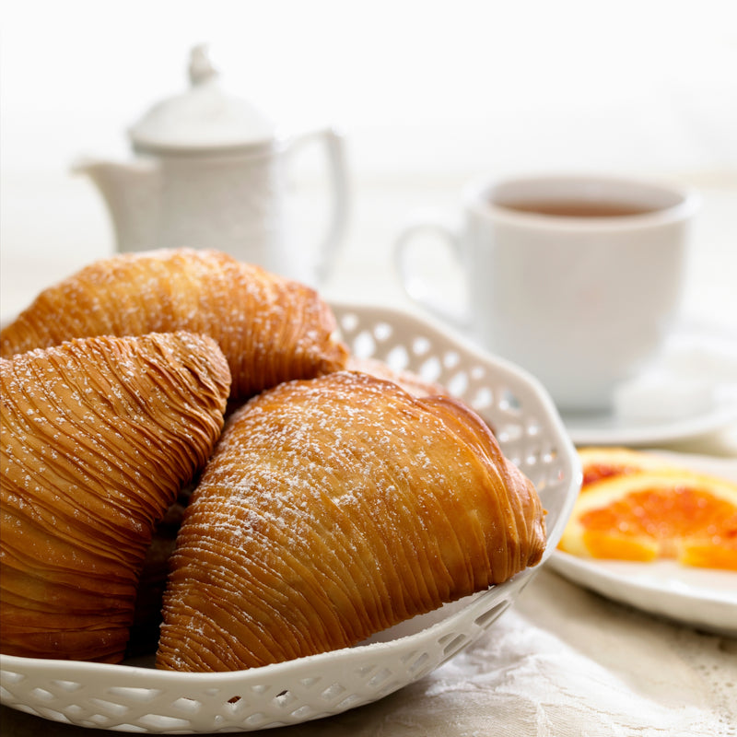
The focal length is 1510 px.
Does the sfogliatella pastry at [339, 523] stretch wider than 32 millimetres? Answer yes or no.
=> yes
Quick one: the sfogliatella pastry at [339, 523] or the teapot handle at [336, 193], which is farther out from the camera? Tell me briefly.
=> Probably the teapot handle.
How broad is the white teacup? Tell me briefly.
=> 101 millimetres
